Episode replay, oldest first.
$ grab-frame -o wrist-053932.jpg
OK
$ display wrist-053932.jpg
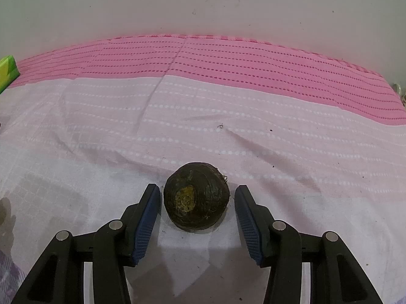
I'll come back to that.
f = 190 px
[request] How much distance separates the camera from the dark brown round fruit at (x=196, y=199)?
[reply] It's 9.5 centimetres away.
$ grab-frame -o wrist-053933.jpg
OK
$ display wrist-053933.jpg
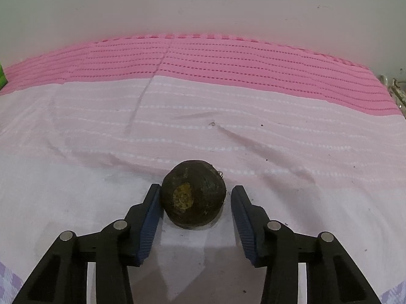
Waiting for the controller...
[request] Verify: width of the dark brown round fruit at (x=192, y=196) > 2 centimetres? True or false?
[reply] True
